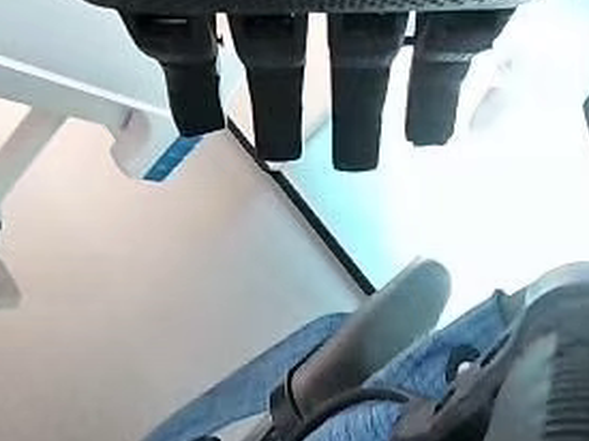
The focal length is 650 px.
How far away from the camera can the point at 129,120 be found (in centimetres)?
66.9

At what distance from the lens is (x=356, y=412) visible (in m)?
0.225

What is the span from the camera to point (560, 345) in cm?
8.3

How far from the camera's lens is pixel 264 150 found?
167 mm

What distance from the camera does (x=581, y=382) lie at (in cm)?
7.4

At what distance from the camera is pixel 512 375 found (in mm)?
84

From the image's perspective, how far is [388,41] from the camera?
137mm
